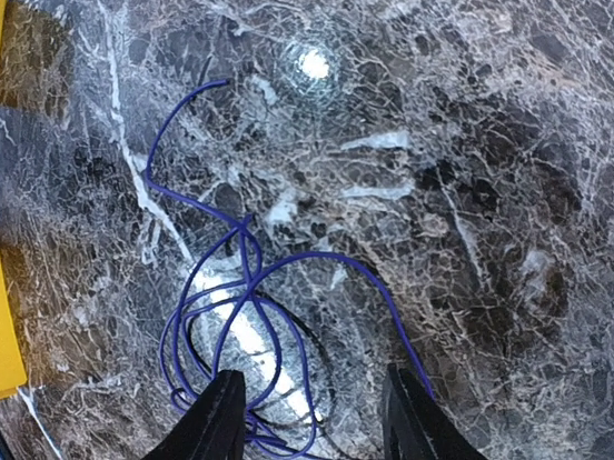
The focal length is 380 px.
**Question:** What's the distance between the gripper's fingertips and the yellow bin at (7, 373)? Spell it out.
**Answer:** twenty-five centimetres

